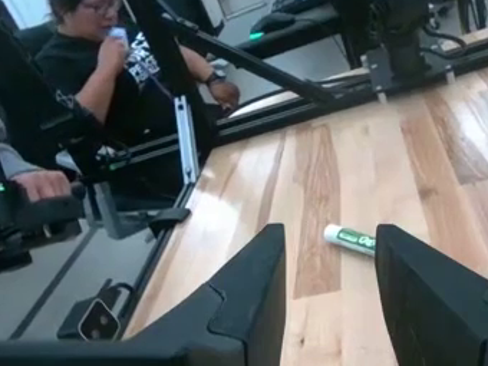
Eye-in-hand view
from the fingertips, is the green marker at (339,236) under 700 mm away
Yes

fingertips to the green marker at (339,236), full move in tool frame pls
Right by 42 mm, down by 178 mm and forward by 310 mm

